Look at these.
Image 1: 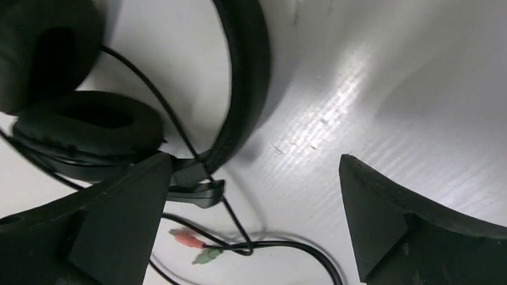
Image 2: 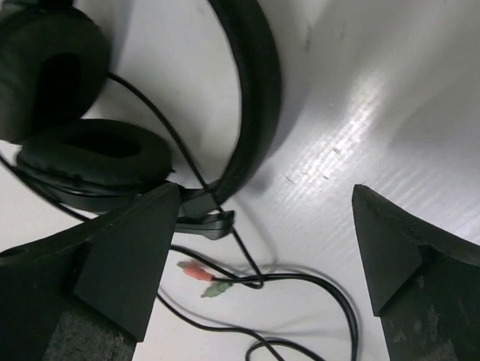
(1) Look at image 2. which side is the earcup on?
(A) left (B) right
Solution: A
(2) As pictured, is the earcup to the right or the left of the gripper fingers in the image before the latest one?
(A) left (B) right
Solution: A
